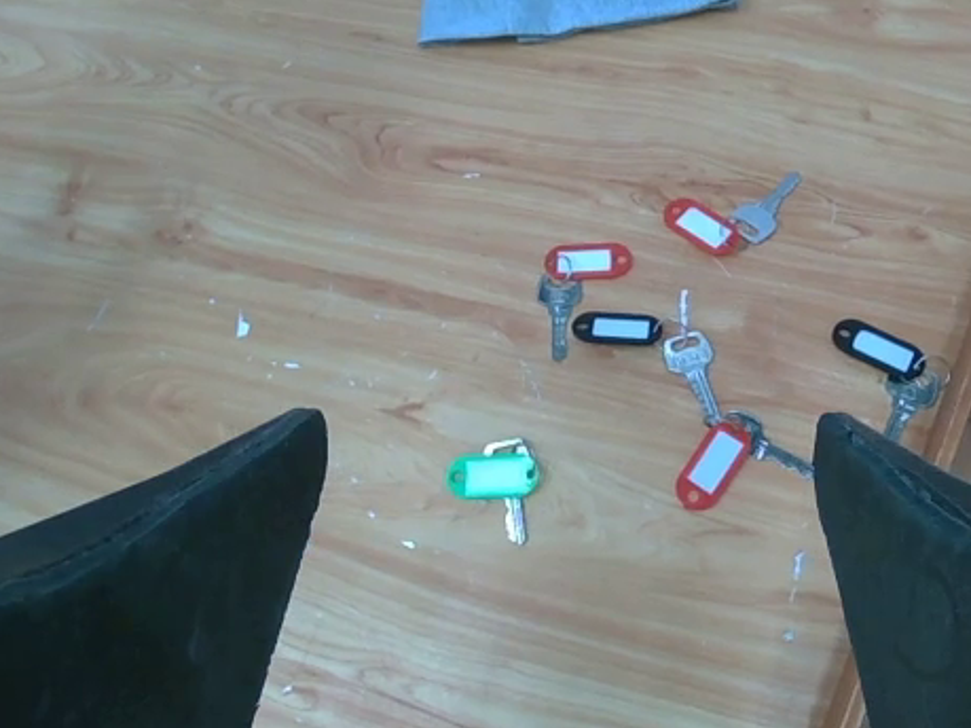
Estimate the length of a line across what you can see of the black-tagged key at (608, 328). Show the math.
True span ~ 4.9 cm
Edge pixels: (571, 326), (662, 332)
Apparent span = sqrt((662 - 571)**2 + (332 - 326)**2) = 91 px
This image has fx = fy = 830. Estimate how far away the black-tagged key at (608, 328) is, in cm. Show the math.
Depth = focal length * true span / apparent span = 830 * 4.9 / 91 = 44.7 cm
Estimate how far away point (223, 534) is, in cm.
11.0
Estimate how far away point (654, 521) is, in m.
0.405
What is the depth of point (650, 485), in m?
0.412
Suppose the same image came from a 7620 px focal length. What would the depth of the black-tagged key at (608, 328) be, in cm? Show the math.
Depth = focal length * true span / apparent span = 7620 * 4.9 / 91 = 410.3 cm
